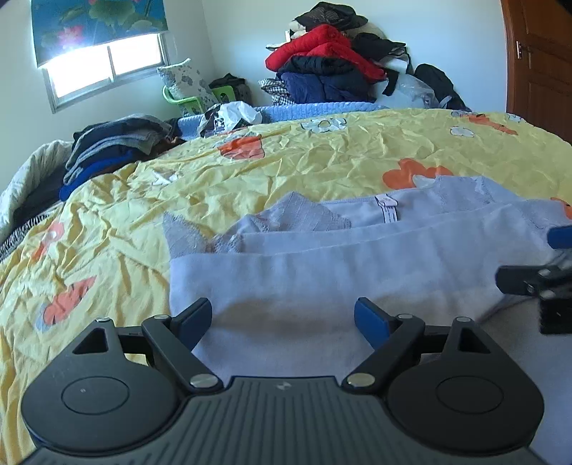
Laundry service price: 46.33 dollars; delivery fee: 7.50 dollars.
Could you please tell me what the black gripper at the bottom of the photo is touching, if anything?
It appears to be touching the blue-grey garment.
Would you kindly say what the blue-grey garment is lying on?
A yellow flowered bedspread
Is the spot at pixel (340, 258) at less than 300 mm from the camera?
yes
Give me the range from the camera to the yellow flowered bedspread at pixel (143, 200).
339 mm
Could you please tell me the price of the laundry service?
46.33 dollars
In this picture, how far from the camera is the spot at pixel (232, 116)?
672 mm
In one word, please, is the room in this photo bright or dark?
Bright
